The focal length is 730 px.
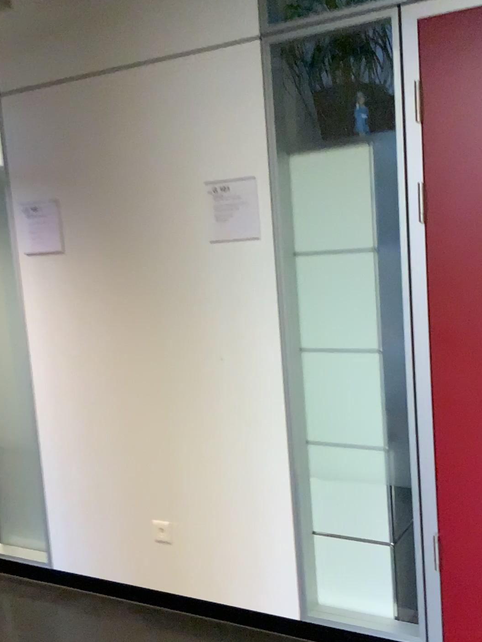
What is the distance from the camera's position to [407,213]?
2.26m

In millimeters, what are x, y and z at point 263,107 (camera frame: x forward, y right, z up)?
(2471, 76, 721)

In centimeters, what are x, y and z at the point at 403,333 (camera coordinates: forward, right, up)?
(231, 52, -4)

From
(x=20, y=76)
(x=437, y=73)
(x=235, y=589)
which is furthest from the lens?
(x=20, y=76)

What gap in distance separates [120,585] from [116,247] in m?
1.43

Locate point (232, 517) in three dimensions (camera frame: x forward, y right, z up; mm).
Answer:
(2768, -32, -748)

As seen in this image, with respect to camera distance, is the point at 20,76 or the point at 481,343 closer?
the point at 481,343

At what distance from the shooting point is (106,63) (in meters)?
2.79

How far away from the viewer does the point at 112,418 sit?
301 cm

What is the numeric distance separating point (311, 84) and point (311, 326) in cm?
90

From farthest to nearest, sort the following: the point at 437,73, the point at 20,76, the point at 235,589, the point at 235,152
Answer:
the point at 20,76 > the point at 235,589 > the point at 235,152 > the point at 437,73

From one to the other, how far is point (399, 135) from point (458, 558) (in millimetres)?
1369

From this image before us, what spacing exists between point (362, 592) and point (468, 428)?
0.81m

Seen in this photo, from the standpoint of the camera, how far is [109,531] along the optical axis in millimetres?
3103

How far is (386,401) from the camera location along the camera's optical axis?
2.46 meters

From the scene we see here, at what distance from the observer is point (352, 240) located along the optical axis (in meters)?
2.48

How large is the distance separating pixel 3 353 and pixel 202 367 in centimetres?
118

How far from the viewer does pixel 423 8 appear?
2.13 m

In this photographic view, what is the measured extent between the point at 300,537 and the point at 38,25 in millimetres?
2239

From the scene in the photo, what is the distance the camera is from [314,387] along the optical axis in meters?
2.65

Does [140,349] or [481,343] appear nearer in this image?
[481,343]

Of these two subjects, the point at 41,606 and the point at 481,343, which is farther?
the point at 41,606

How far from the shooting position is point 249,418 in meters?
2.67
